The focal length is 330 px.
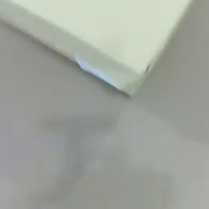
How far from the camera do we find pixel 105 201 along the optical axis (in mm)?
368

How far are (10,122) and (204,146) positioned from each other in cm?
22.8

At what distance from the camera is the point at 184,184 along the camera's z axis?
0.371 metres

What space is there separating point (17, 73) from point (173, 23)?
198 mm

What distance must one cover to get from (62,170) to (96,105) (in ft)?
0.273

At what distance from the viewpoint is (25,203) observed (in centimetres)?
36.7

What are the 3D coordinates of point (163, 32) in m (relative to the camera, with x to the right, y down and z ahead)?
(0.048, -0.059, 0.265)

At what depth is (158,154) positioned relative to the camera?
374 mm

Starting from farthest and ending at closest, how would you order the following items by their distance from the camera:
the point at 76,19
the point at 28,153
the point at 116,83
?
the point at 28,153 > the point at 116,83 > the point at 76,19

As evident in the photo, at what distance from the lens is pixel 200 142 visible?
0.376 m

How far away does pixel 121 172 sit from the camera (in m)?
0.372

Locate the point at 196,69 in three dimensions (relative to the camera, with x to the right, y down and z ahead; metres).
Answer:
(0.108, -0.043, 0.386)

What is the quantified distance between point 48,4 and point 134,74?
9.0 centimetres

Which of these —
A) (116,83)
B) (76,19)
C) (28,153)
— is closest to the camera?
(76,19)

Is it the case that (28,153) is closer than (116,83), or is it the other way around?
(116,83)

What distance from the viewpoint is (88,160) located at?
0.373m

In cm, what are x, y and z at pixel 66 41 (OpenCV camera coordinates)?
(-3.4, -5.8, 30.1)

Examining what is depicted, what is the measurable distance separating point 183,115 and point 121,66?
139mm

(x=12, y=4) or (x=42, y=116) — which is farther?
(x=42, y=116)

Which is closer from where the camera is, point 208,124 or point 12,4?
point 12,4

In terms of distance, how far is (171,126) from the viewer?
0.378 m

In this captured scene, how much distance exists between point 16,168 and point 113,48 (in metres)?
0.193

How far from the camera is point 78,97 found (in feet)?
1.249
